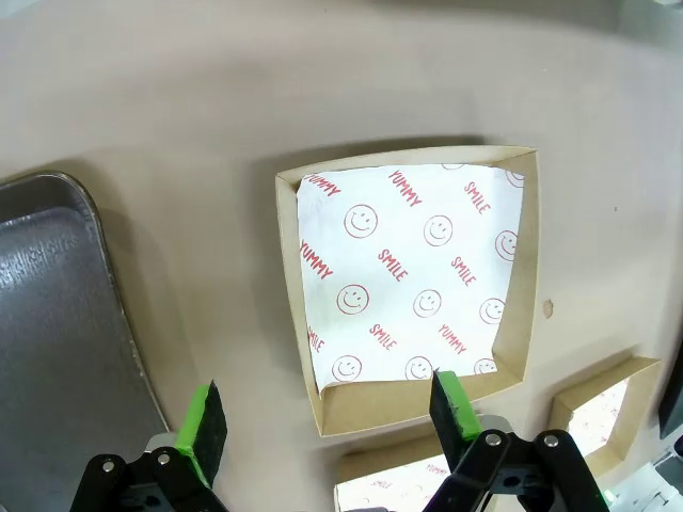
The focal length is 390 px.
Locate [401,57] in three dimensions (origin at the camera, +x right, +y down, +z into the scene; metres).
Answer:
(0.031, -0.104, 0.177)

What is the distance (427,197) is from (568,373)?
19.9cm

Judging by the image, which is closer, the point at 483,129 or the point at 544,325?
the point at 483,129

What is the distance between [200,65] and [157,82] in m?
0.023

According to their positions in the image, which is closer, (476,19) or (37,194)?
(37,194)

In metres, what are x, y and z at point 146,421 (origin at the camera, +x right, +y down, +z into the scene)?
(-0.121, 0.101, 0.206)

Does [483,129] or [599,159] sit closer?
[483,129]

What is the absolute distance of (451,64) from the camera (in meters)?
0.183

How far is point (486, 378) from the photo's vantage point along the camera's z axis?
0.231 meters

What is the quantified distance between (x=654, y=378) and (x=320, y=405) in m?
0.316

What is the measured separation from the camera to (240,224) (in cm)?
18.7

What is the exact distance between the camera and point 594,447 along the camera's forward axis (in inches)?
12.64

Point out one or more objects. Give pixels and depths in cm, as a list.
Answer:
- large dark tray (53, 319): 17.8 cm
- empty lined box (416, 287): 21.5 cm

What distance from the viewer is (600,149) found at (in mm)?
214

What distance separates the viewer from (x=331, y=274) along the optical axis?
204 millimetres

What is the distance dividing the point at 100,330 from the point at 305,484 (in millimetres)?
177

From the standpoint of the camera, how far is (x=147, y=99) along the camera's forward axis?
0.160 m

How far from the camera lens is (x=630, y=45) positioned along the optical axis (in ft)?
0.646
